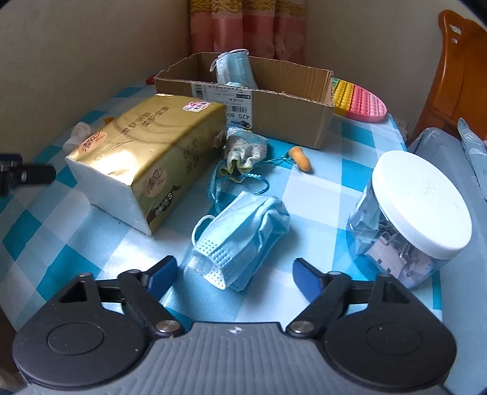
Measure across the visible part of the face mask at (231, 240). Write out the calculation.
True size: about 6.8 cm
Endpoints: (203, 277), (267, 196)
Size in the image = sqrt((267 - 203)^2 + (277 - 196)^2) = 103 px
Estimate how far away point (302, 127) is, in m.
0.243
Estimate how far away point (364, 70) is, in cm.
79.5
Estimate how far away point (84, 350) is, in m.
0.039
